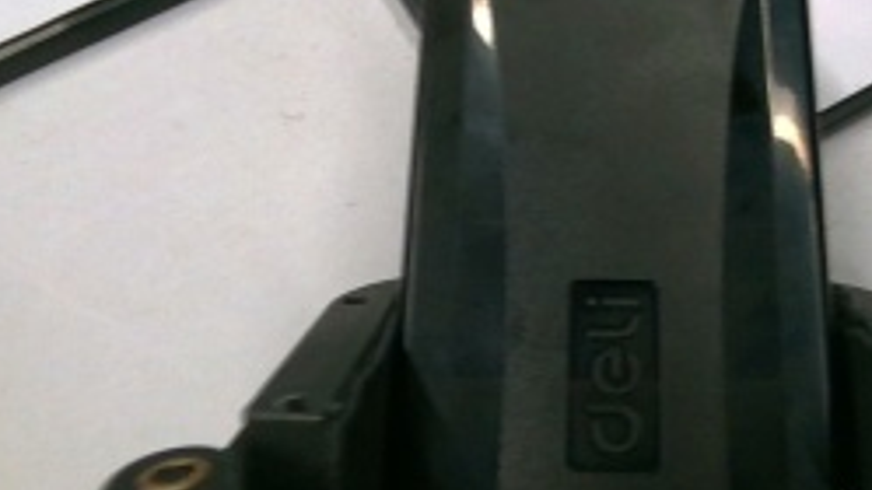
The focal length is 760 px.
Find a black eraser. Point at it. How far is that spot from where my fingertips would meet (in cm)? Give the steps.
Where the fingertips would meet: at (598, 320), depth ≈ 11.2 cm
Black eraser: at (611, 292), depth ≈ 7.8 cm
Ahead = object depth − fingertip depth = 7.8 − 11.2 = -3.4 cm
Right of the fingertips ≈ -0.1 cm
Down from the fingertips ≈ -0.5 cm
Straight-line distance = √(ahead² + right² + down²) = √((-3.4)² + (-0.1)² + (-0.5)²) = 3.4 cm
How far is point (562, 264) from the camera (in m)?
0.079
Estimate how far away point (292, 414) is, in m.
0.061
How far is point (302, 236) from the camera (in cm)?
12.3
